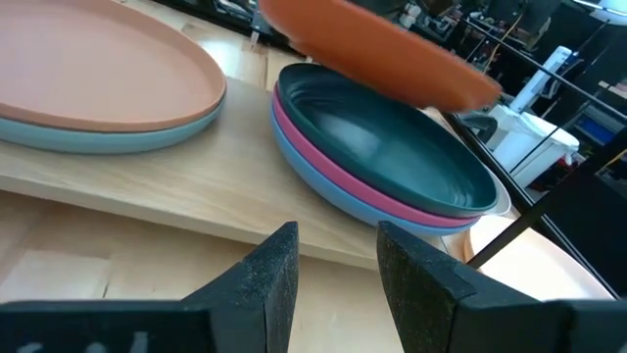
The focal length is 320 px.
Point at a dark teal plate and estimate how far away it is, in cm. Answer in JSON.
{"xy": [393, 137], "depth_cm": 31.7}
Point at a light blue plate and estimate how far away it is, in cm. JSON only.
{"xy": [117, 137], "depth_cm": 17.5}
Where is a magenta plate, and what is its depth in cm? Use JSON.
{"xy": [323, 168], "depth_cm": 19.4}
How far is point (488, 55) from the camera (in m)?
3.405
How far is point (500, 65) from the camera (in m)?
3.468
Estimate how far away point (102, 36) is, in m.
0.283
